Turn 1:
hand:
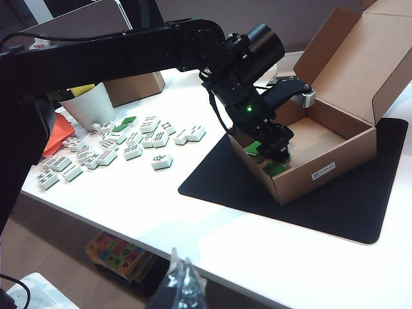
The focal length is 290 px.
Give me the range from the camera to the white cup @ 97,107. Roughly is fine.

roughly 979 millimeters

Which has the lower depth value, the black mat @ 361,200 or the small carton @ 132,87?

the black mat

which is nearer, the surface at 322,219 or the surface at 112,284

the surface at 322,219

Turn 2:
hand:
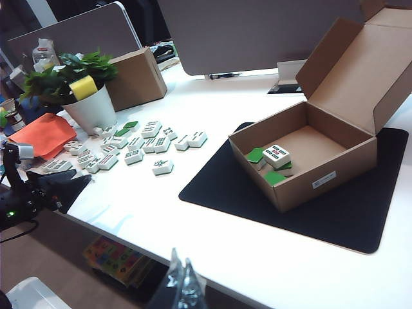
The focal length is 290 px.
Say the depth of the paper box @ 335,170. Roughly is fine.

roughly 464 millimeters

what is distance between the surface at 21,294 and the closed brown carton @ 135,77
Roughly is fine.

roughly 772 millimeters

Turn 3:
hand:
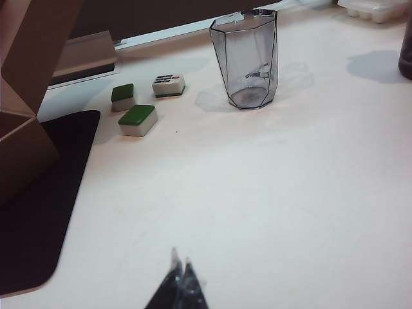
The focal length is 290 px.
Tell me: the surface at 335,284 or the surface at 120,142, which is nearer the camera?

the surface at 335,284

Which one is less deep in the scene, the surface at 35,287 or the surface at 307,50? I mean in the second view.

the surface at 35,287

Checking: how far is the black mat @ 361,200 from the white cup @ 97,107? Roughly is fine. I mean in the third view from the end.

roughly 840 millimeters

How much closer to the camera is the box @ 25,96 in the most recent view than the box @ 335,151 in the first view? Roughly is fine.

133 millimeters

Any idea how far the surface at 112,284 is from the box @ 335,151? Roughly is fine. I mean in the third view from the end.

roughly 1287 millimeters

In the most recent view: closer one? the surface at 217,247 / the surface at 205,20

the surface at 217,247

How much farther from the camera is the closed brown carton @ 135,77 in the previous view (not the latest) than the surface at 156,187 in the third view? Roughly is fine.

781 millimeters

